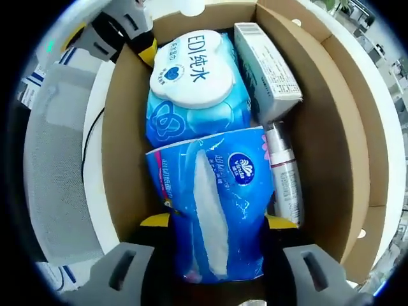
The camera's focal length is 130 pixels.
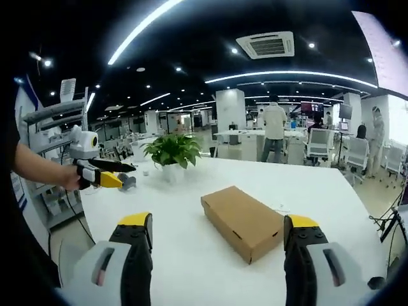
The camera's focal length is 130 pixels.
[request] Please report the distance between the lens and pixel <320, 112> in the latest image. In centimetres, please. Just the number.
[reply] 240.3
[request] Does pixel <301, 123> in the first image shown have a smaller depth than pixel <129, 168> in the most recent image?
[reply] Yes
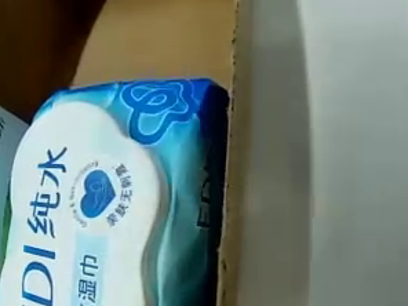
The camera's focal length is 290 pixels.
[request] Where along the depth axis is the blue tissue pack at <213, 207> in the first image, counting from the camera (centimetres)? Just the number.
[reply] 8.4
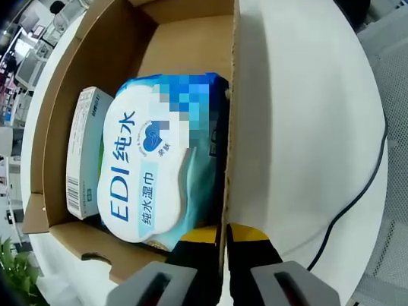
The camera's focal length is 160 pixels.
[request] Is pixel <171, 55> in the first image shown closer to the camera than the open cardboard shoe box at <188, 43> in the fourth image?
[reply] Yes
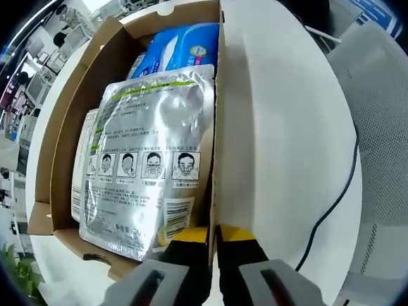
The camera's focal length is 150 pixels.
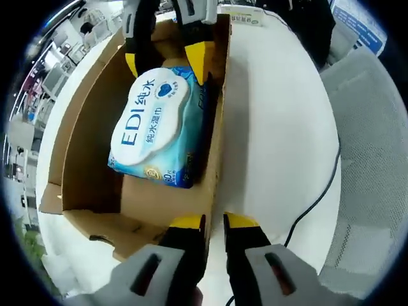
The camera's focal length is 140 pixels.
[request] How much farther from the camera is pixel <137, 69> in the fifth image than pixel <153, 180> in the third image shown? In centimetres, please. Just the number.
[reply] 5.9
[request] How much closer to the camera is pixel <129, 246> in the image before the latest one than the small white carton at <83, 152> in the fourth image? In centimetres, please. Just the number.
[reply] 2.9
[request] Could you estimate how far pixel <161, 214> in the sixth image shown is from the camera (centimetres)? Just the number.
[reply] 14.1
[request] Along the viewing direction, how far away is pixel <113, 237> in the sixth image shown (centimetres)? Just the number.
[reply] 7.1
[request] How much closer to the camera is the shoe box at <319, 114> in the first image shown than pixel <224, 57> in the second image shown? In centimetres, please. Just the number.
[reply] 254.6
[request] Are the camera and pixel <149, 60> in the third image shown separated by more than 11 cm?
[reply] Yes
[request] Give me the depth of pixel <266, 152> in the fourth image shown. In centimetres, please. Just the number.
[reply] 13.3
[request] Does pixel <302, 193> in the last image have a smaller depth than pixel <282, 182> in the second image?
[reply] Yes
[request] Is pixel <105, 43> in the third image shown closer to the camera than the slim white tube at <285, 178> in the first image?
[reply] No
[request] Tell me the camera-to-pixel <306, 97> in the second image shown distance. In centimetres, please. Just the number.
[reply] 487.8
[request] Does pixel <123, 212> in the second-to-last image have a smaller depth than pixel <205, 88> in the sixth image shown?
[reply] Yes
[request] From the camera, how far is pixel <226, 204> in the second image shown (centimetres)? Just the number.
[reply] 43.6
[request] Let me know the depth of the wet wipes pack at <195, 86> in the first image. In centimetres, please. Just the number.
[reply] 9.0
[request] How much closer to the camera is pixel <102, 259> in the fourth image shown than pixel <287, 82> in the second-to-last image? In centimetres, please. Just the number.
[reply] 8.8
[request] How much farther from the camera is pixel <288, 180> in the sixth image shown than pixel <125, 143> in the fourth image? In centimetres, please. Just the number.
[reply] 4.8
